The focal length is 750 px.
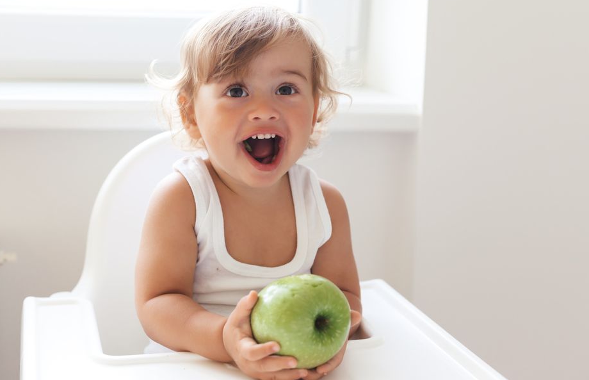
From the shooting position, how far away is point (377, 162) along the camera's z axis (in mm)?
1254

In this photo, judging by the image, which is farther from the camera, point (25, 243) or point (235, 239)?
point (25, 243)

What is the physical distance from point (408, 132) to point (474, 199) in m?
0.15

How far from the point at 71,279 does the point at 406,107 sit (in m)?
0.60

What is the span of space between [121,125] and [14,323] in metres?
0.37

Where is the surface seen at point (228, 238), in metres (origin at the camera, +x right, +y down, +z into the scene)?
(-0.08, 0.06, 0.93)

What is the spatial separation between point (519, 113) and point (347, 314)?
638 mm

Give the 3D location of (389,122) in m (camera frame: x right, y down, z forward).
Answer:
(0.15, -0.11, 1.19)

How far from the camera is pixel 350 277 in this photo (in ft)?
3.17

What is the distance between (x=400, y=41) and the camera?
4.17ft

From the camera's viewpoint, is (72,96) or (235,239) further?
(72,96)

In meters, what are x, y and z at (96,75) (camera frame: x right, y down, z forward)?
(-0.35, -0.20, 1.32)

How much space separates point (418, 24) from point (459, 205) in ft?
0.98

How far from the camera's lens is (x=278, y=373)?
698mm

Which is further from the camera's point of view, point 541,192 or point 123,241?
point 541,192

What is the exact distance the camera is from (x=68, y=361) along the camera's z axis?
74 centimetres

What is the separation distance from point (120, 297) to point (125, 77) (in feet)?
1.52

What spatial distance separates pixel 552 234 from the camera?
1269 millimetres

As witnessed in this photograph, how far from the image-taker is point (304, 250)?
37.4 inches

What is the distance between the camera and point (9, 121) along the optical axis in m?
1.08

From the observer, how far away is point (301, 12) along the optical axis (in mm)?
1373
